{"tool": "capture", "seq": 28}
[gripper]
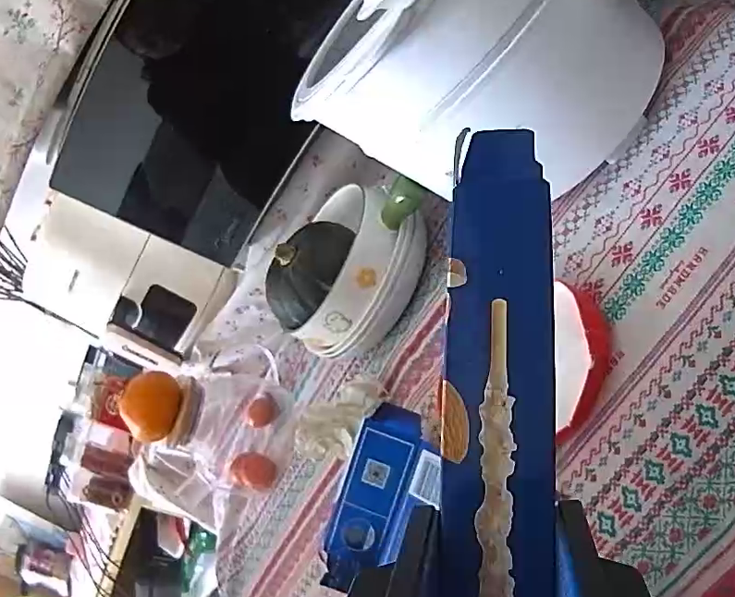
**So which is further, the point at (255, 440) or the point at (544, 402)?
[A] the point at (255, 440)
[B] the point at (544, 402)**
[A]

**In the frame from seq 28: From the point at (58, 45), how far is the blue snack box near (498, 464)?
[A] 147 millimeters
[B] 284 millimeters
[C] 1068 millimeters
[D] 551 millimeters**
[D]

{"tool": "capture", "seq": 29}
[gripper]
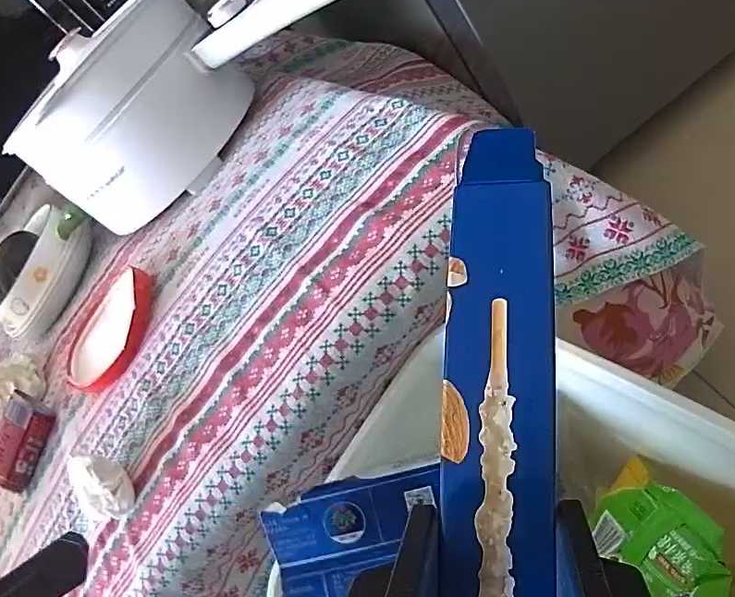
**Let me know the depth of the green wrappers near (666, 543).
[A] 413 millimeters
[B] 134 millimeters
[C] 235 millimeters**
[C]

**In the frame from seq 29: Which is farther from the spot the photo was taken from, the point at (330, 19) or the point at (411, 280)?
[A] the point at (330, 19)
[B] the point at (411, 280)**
[A]

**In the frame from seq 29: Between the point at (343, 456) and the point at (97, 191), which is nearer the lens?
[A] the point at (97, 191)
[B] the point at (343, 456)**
[B]

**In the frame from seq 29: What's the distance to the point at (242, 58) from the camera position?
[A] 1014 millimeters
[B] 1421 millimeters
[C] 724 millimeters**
[C]

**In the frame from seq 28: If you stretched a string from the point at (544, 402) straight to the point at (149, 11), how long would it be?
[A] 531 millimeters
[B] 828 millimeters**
[A]

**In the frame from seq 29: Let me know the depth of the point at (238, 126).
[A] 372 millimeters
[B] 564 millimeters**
[B]

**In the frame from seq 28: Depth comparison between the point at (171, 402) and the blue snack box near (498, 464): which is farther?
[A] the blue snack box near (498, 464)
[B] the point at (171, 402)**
[B]

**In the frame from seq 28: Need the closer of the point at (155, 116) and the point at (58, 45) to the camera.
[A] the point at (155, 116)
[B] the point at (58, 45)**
[B]

